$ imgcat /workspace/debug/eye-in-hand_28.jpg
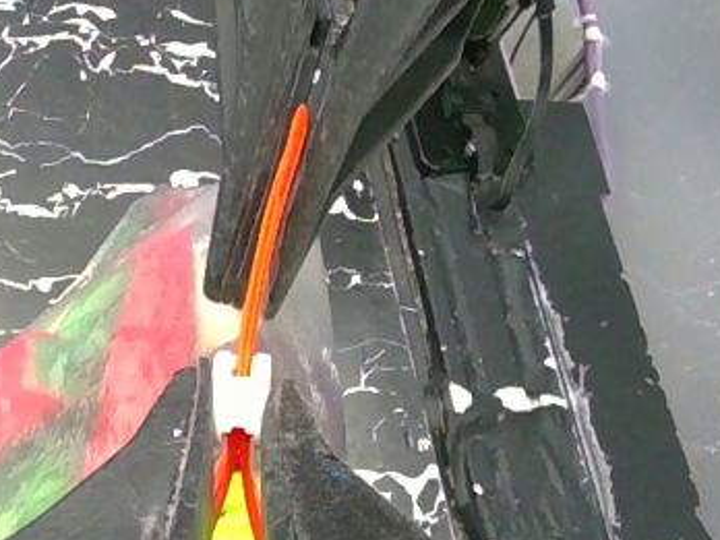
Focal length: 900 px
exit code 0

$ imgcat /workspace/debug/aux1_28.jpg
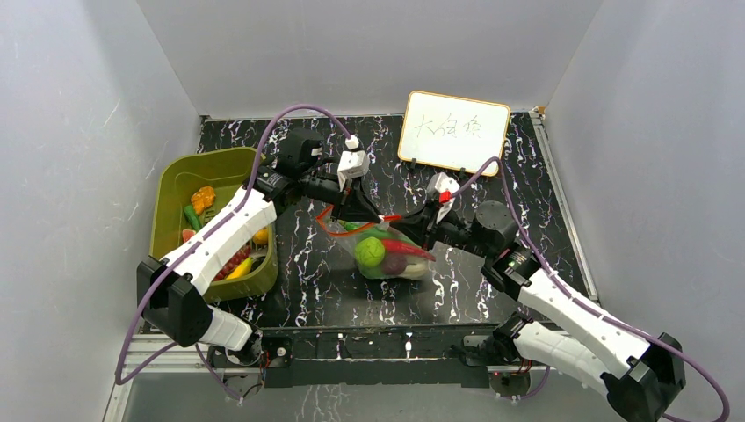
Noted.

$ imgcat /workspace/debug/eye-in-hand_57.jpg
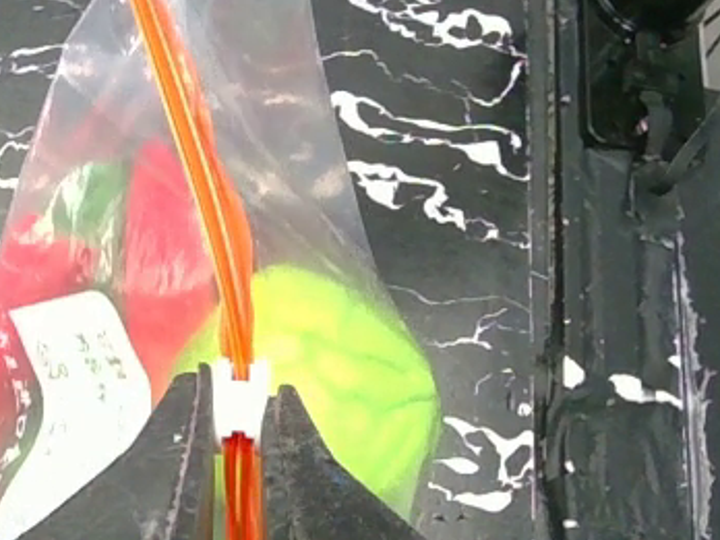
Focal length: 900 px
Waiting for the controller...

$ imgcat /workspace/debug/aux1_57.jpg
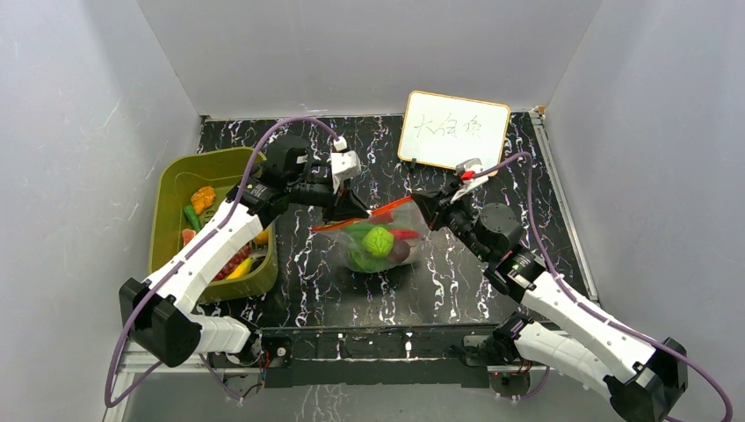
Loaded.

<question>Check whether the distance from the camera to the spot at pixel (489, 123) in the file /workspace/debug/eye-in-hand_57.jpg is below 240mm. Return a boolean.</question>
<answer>False</answer>
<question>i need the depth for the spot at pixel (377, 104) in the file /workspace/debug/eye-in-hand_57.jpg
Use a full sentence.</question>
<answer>The spot at pixel (377, 104) in the file /workspace/debug/eye-in-hand_57.jpg sits 474mm from the camera.</answer>
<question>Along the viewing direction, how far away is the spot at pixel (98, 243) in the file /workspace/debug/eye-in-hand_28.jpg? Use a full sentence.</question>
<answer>Looking through the camera, the spot at pixel (98, 243) in the file /workspace/debug/eye-in-hand_28.jpg is about 430mm away.</answer>
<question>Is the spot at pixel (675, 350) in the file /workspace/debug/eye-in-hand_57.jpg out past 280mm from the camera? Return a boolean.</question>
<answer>True</answer>
